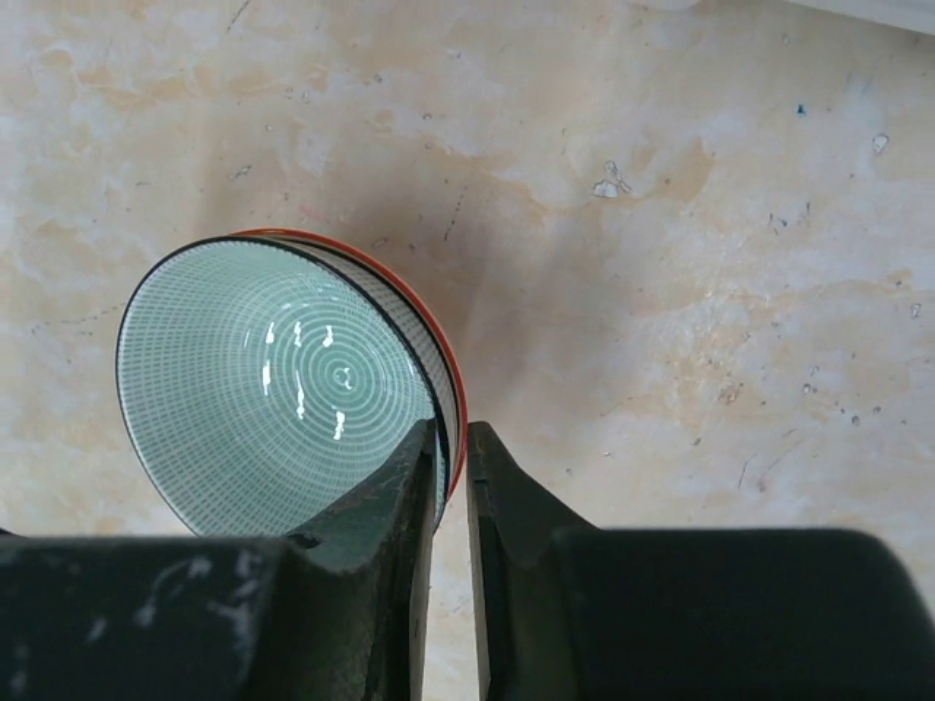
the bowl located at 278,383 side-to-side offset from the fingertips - Left: 2.4in.
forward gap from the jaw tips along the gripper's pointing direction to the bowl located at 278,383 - 1.6in.
